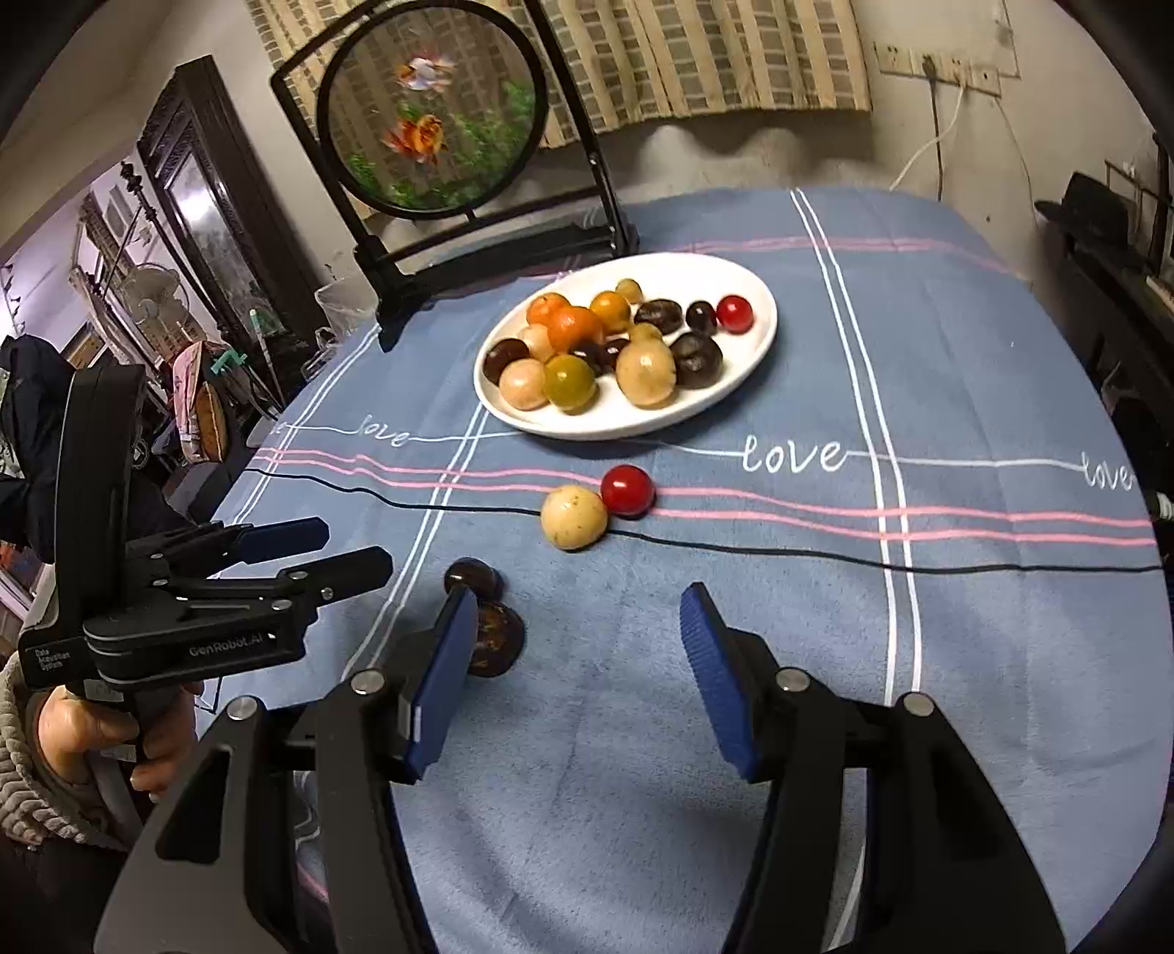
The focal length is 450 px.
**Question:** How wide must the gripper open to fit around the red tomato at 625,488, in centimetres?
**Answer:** Roughly 3.2 cm.

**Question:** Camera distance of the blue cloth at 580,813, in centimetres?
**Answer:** I'd estimate 16.6 cm.

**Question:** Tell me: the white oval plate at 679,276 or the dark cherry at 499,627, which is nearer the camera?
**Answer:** The dark cherry is nearer.

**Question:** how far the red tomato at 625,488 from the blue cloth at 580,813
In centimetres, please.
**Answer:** Just about 17.7 cm.

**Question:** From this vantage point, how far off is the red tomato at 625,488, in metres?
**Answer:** Approximately 0.258 m.

